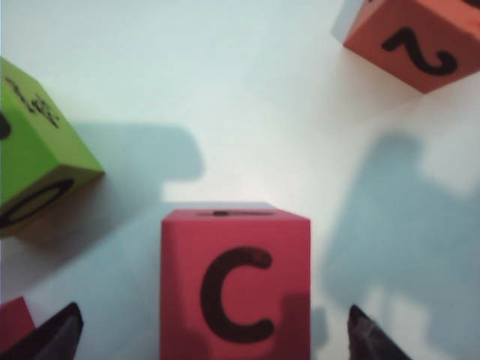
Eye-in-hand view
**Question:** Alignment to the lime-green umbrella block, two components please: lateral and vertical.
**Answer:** left by 5.3 centimeters, up by 3.2 centimeters

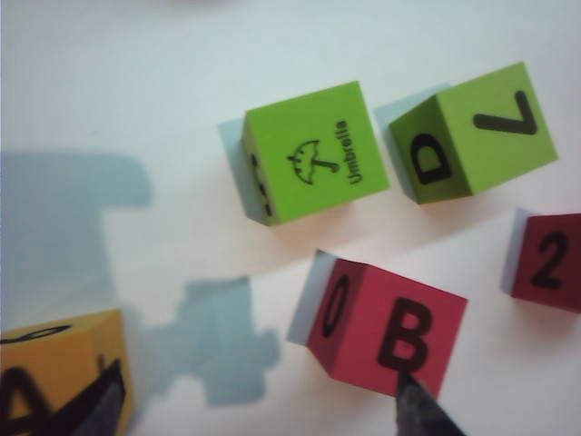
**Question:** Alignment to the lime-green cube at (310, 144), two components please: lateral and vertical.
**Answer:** right by 1.3 centimeters, up by 2.2 centimeters

